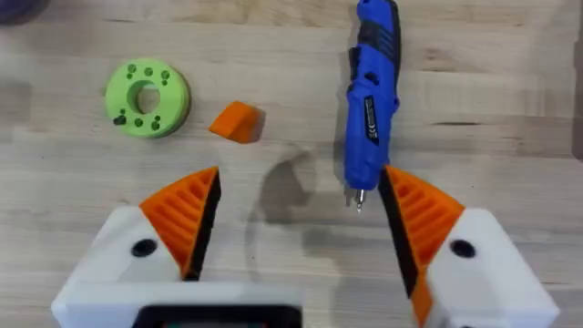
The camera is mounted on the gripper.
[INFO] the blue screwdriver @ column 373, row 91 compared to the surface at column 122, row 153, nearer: blue screwdriver @ column 373, row 91
